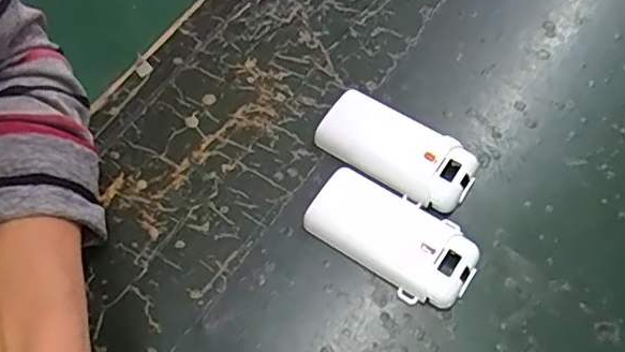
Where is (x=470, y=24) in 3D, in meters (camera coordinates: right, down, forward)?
(0.107, -0.103, 0.414)

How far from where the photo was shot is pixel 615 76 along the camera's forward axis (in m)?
0.396

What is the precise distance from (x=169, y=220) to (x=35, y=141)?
8.3 cm

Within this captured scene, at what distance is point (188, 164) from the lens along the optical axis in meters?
0.366

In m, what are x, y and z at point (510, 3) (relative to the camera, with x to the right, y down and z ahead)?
(0.140, -0.122, 0.429)

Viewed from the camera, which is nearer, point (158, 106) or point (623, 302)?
point (623, 302)

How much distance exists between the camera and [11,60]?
32.0 centimetres

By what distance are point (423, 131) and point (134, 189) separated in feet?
0.572

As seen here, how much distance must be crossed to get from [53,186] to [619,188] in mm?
313

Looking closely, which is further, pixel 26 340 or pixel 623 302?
pixel 623 302

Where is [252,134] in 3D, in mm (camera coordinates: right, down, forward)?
(-37, -25, 376)

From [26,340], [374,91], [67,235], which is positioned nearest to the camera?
[26,340]

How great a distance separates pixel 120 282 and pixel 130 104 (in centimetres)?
11.8

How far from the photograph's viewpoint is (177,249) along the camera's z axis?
340 millimetres

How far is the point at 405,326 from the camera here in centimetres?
31.8

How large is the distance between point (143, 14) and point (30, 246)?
147.6cm

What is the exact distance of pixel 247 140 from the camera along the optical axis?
37.4 centimetres

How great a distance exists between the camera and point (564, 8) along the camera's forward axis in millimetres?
423

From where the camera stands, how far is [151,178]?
14.26 inches

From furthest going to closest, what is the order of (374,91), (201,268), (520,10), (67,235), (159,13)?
1. (159,13)
2. (520,10)
3. (374,91)
4. (201,268)
5. (67,235)

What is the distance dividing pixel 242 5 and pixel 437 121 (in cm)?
16.4

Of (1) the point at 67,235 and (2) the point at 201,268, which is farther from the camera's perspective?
(2) the point at 201,268

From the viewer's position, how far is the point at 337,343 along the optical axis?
314 mm
